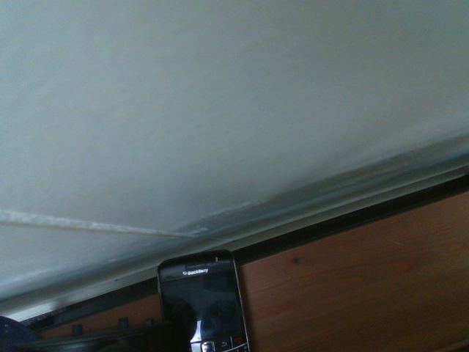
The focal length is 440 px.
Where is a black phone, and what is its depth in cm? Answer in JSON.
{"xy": [201, 309], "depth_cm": 33.6}
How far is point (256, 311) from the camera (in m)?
0.345
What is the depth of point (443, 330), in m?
0.340
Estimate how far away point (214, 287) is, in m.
0.339
